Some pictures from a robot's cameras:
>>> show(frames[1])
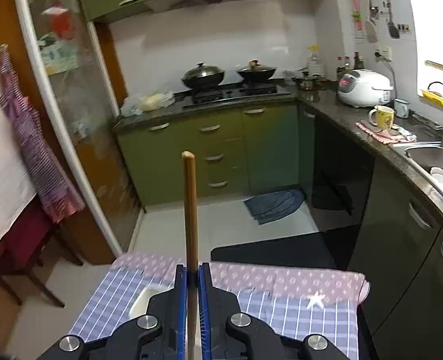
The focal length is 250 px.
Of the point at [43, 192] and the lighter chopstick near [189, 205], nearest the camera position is the lighter chopstick near [189, 205].
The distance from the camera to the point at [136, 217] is 181.3 cm.
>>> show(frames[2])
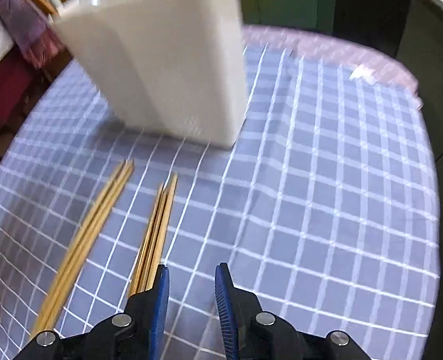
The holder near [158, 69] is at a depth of 16.4 cm.
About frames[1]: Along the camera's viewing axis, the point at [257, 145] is 174.8 cm out.
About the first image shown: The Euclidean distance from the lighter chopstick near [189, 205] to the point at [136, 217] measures 184.3 cm.
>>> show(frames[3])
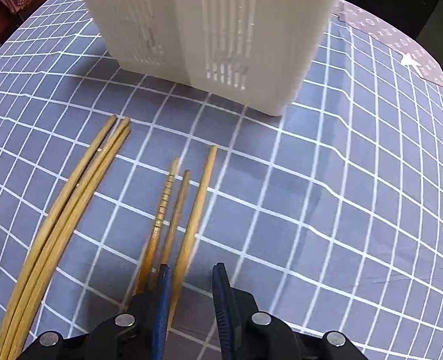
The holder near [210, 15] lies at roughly 10.0 cm from the camera.
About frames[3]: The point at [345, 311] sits 12.2 cm from the camera.
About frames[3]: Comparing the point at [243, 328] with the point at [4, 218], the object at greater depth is the point at [4, 218].
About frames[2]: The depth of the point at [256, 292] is 17.4 cm.
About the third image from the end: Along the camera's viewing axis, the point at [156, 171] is 180.3 cm out.
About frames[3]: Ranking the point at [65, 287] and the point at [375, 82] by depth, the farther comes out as the point at [375, 82].
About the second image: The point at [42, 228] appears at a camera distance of 22.4 cm.
